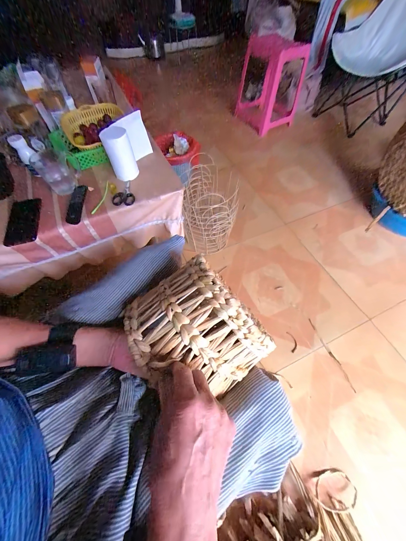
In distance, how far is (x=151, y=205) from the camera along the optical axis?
2.016 feet

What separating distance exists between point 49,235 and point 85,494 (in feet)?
1.791

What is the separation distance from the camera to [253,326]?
0.983ft

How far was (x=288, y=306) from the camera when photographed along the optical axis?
870 mm

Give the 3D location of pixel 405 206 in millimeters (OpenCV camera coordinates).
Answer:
(922, -293, 912)

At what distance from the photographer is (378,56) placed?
1386mm

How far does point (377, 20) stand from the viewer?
1.281 m

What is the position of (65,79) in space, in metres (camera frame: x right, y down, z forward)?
(-0.591, -0.821, 0.860)

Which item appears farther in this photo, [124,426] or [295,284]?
[295,284]

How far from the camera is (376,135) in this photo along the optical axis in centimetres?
155.9

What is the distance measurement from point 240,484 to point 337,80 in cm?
238.4

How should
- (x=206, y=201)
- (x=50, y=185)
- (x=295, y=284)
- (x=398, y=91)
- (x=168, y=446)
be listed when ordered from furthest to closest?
1. (x=398, y=91)
2. (x=206, y=201)
3. (x=295, y=284)
4. (x=50, y=185)
5. (x=168, y=446)

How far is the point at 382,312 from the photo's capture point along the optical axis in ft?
2.797

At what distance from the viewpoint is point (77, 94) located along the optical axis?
0.925m

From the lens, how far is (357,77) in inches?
58.64

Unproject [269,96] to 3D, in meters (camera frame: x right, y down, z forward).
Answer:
(0.485, -1.279, 1.471)

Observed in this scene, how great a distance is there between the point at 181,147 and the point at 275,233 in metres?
0.699

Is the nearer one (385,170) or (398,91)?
(385,170)

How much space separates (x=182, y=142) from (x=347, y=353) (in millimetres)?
1316

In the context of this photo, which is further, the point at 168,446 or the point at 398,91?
the point at 398,91

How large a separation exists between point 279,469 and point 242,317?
0.761ft

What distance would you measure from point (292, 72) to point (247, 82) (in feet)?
1.135

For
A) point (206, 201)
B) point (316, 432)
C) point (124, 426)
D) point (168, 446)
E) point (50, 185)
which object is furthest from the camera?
point (206, 201)
